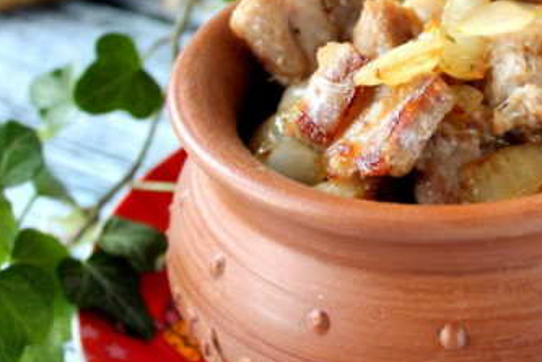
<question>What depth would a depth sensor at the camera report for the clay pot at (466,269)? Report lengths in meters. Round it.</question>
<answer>0.36 m</answer>
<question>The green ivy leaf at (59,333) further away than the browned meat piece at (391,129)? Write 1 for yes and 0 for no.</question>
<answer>1</answer>
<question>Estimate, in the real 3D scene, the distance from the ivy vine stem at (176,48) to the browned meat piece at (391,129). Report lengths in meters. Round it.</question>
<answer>0.15 m</answer>
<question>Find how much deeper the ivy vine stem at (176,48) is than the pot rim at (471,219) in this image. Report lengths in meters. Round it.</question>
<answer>0.16 m</answer>
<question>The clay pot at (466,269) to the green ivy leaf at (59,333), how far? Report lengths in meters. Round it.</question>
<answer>0.14 m</answer>
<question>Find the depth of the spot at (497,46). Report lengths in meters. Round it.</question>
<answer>0.41 m</answer>
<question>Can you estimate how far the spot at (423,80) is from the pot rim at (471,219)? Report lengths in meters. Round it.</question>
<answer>0.05 m</answer>
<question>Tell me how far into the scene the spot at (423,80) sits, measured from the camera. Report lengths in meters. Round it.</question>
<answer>0.39 m</answer>
